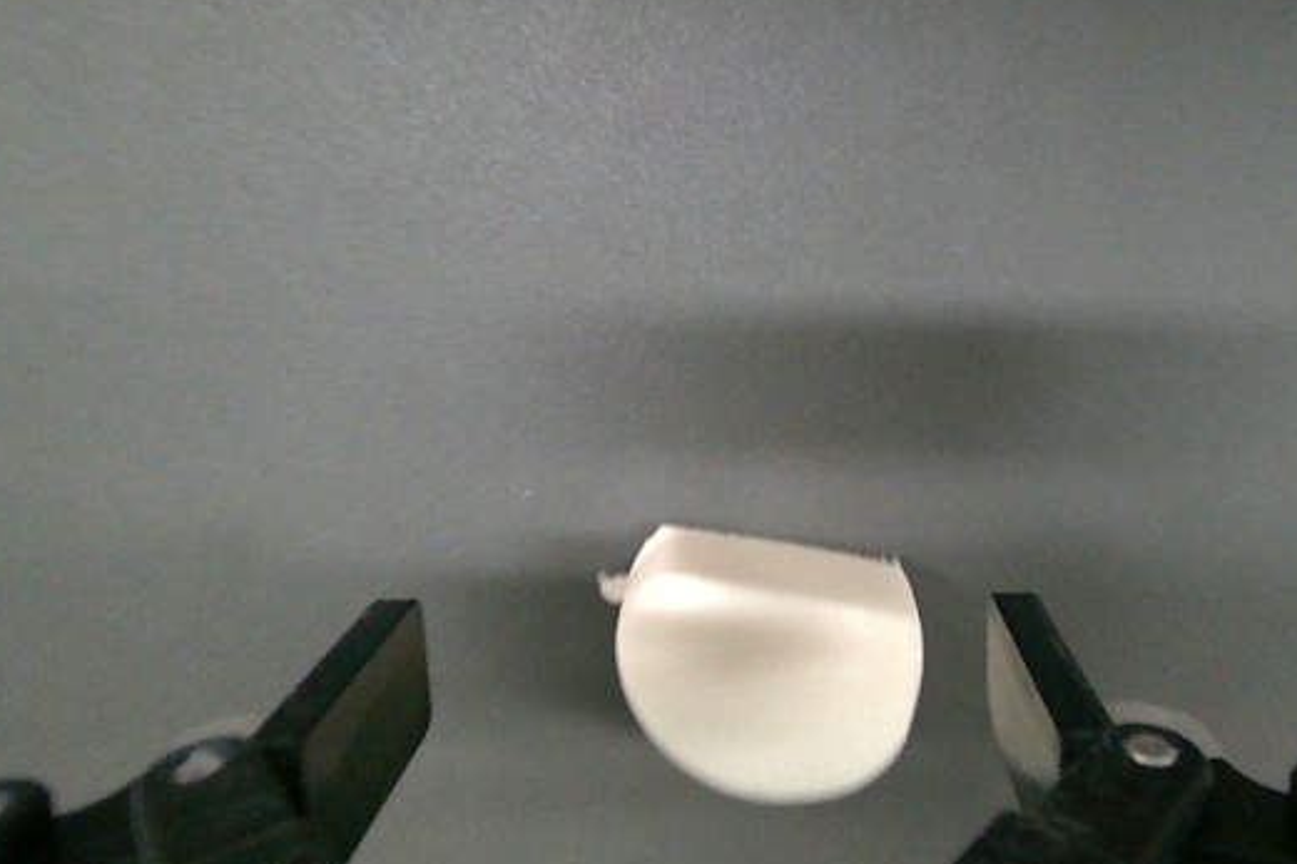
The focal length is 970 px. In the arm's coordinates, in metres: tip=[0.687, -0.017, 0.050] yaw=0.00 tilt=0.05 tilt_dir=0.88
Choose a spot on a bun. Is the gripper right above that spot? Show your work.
Bun: pixel (770, 661)
Spot straight below the gripper: (715, 600)
Offset right in the image ≈ 0.010 m
Offset up in the image ≈ -0.012 m
Image right, in the arm's axes = (cos(yaw), sin(yaw)) = (cos(0.00), sin(0.00)) = (1.000, 0.000)
Image up, in the arm's axes = (-sin(yaw), cos(yaw)) = (0.000, 1.000)
Move = offset right * image right + offset up * image up = 0.010 * (1.000, 0.000) + (-0.012) * (0.000, 1.000) = (0.010, -0.012) m
Target = tip + move = (0.687, -0.017) + (0.010, -0.012) = (0.697, -0.029) m
Length of the move = sqrt(0.010^2 + (-0.012)^2) = 0.016 m
Lined up (within 0.02 m)? 0.016 < 0.02, so yes
